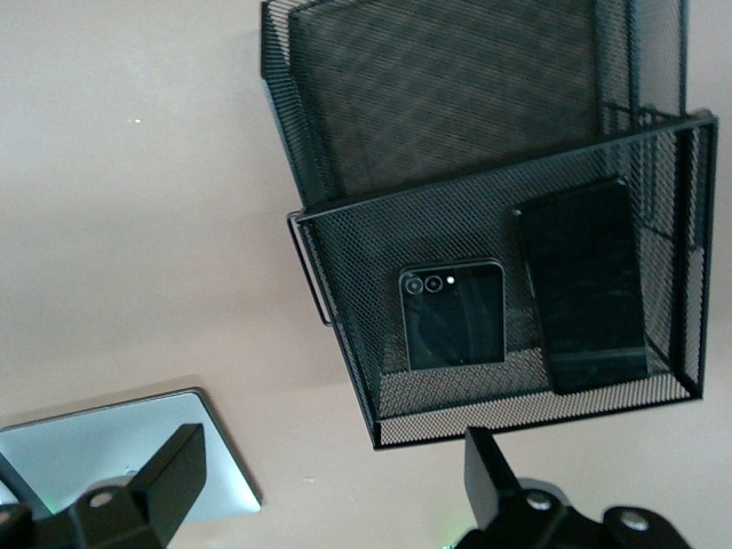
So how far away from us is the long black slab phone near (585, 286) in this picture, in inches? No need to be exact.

about 12 inches

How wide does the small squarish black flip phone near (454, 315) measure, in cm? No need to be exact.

about 7 centimeters

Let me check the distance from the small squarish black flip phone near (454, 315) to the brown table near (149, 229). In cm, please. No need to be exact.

about 33 centimeters

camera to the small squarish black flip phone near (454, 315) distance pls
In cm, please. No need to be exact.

about 31 centimeters

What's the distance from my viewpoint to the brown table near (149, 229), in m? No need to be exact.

about 0.45 meters

